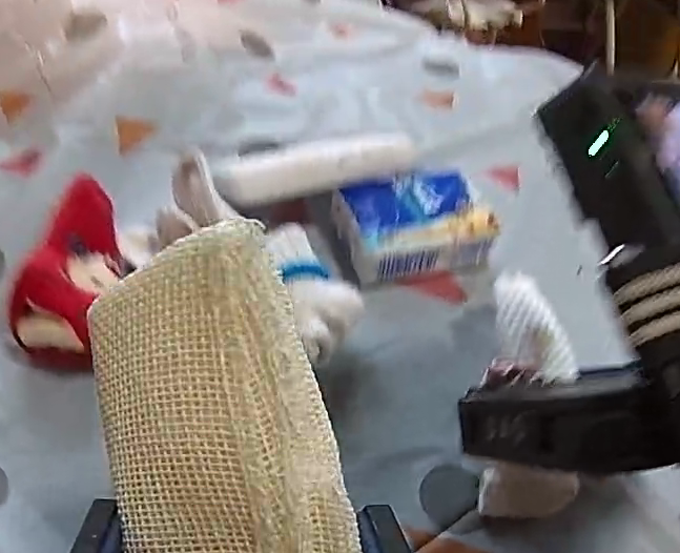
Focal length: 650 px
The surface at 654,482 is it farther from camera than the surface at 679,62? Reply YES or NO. NO
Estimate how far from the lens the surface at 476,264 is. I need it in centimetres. Roughly 35.8 cm.
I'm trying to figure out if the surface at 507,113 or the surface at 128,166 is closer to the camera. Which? That would be the surface at 128,166.
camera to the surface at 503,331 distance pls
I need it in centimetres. Maybe 28.8 cm.
